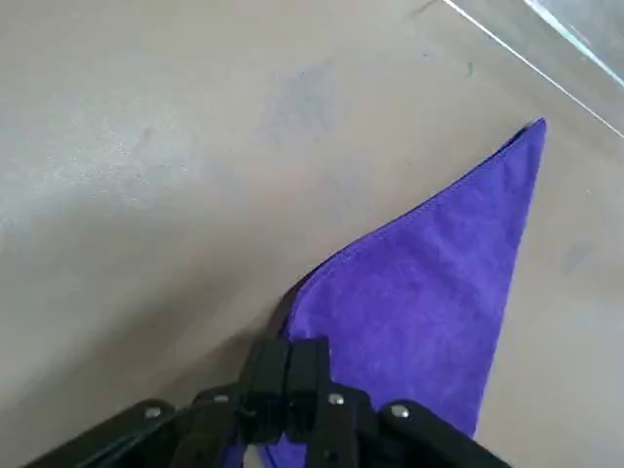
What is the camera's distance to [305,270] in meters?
0.21

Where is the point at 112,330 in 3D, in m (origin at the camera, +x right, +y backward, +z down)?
(-0.093, -0.172, 0.042)

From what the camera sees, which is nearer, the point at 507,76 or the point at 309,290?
the point at 309,290

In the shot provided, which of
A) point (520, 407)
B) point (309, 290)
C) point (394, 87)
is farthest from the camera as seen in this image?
point (520, 407)

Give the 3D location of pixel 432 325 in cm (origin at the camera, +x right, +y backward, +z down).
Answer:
(7.6, -24.5, 5.7)

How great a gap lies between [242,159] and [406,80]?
117 millimetres

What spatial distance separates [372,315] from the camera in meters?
0.23

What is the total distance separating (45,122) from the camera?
6.21 inches

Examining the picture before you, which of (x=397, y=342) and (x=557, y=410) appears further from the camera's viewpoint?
(x=557, y=410)

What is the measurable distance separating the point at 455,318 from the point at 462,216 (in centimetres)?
6.9

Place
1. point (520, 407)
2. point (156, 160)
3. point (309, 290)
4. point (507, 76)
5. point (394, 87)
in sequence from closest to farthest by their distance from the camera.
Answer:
point (156, 160), point (309, 290), point (394, 87), point (507, 76), point (520, 407)

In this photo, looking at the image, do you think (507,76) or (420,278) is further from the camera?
(507,76)

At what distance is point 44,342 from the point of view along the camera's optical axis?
0.529ft

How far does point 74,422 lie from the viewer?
167 mm

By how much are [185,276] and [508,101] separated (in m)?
0.25

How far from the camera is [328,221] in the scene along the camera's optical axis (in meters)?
0.21

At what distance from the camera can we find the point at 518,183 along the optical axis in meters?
0.27

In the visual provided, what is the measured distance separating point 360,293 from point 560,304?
197 mm

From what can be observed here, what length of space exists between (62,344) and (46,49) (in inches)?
4.97

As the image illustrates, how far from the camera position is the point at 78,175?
16.4 cm

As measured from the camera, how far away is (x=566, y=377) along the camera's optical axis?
12.41 inches

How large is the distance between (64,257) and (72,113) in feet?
0.21

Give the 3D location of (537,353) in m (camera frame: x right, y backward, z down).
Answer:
(0.177, -0.298, 0.092)
